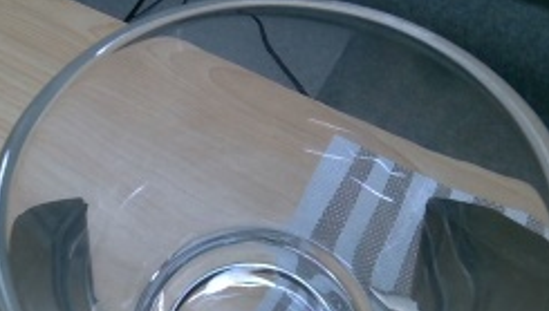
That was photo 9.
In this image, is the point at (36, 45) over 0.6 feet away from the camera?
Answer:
yes
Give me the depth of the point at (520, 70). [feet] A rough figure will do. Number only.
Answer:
4
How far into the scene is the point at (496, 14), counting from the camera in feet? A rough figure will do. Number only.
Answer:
5
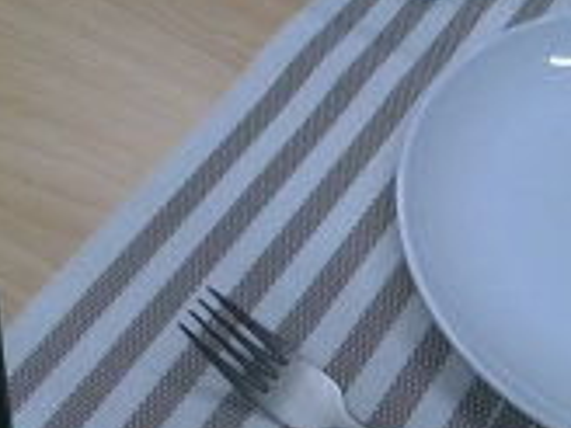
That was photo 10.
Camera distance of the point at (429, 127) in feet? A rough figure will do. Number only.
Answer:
1
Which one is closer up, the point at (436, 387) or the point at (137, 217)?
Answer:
point at (436, 387)
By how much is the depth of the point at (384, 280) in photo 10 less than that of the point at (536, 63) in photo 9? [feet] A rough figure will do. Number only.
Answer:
4
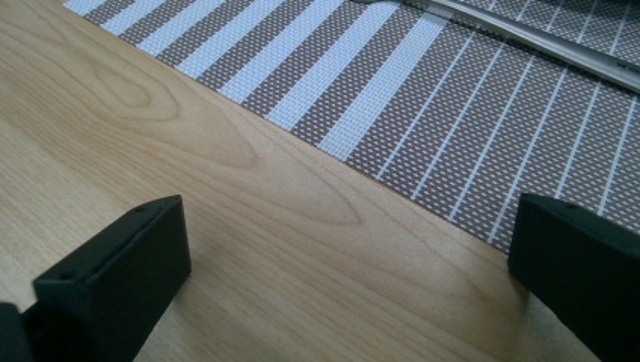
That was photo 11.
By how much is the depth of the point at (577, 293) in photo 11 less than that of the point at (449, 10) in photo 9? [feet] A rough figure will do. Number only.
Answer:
5
